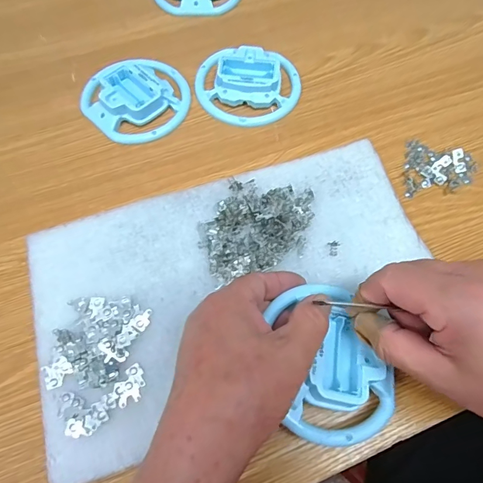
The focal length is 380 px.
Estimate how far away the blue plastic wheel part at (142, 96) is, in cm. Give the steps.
Endpoints: (79, 101), (191, 101)
Physical size ≈ 10.7 cm
Size in the image = 191 - 79 = 112 px
Depth = focal length × physical size / size in the image = 380 × 10.7 / 112 = 36.3 cm
